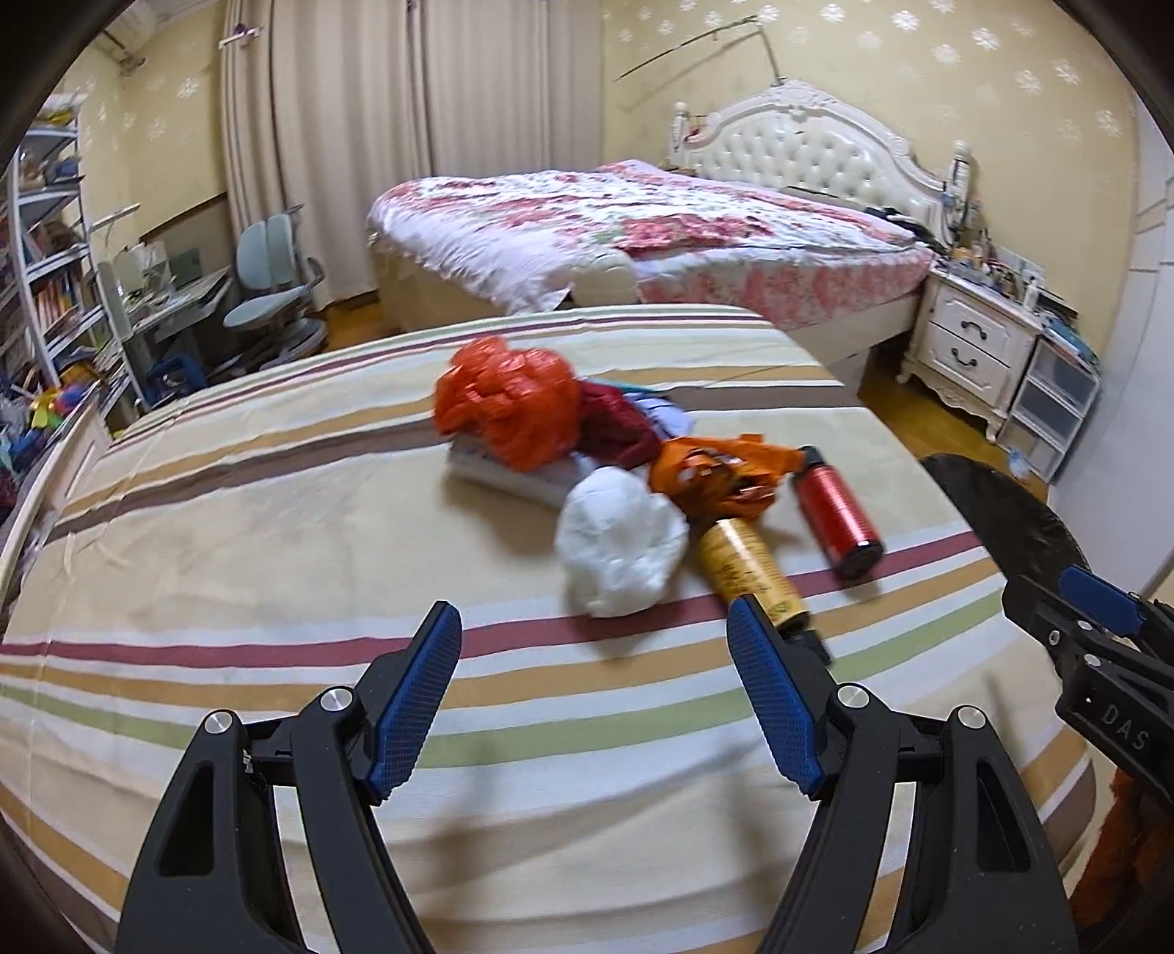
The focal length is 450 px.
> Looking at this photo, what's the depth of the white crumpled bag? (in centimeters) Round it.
15 cm
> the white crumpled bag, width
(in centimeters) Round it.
5 cm
